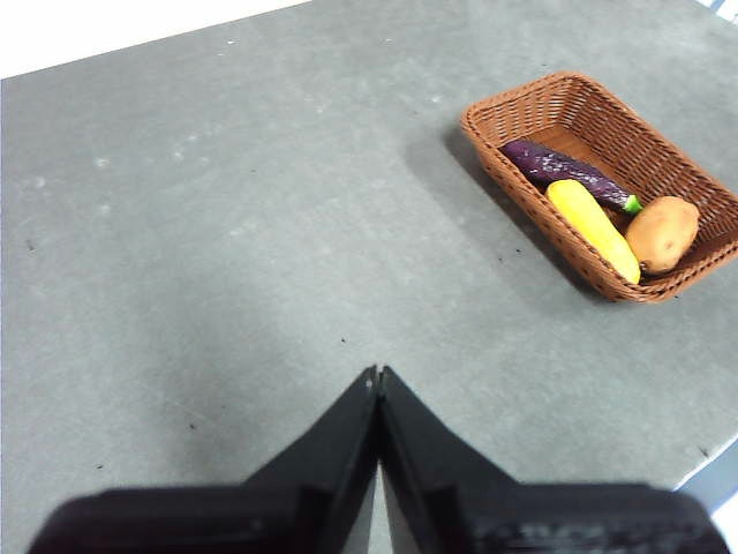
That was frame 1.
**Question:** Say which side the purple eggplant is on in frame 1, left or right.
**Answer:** right

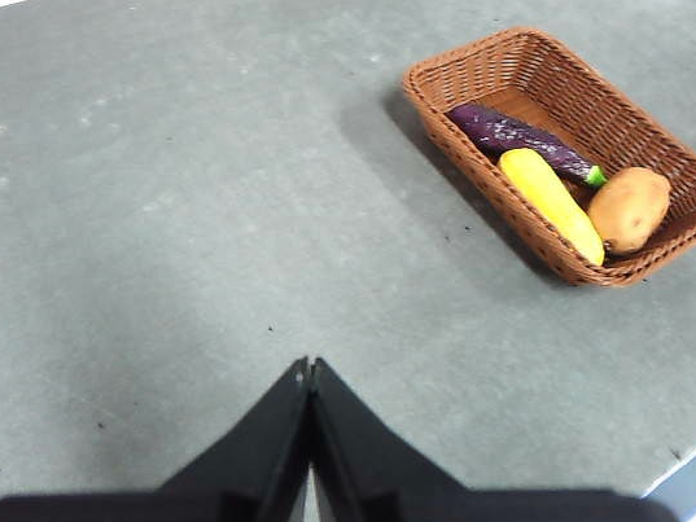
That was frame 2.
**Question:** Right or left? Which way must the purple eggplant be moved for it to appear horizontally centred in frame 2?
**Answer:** left

